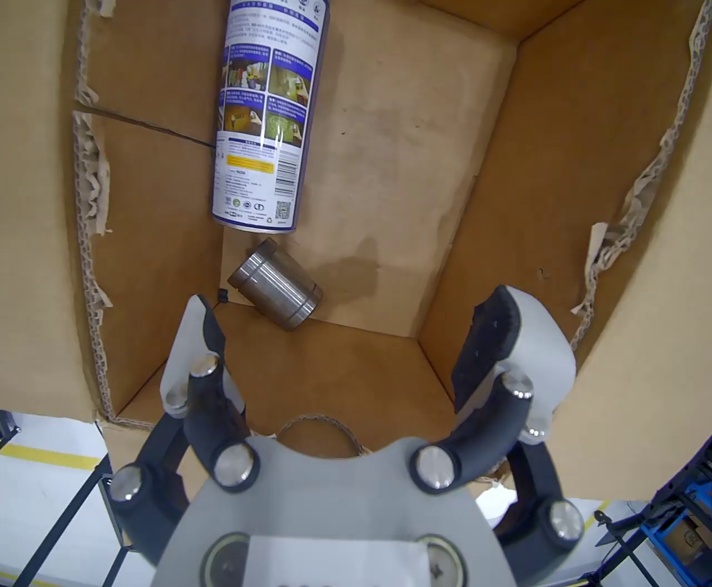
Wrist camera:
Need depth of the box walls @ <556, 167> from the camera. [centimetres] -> 15.1 centimetres.
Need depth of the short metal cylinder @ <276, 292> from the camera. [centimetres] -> 21.7 centimetres.
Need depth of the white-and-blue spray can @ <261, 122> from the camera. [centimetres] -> 16.0 centimetres.
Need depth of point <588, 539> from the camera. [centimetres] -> 172.8 centimetres.
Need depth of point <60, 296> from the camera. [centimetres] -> 10.0 centimetres.
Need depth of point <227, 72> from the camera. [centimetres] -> 15.6 centimetres.
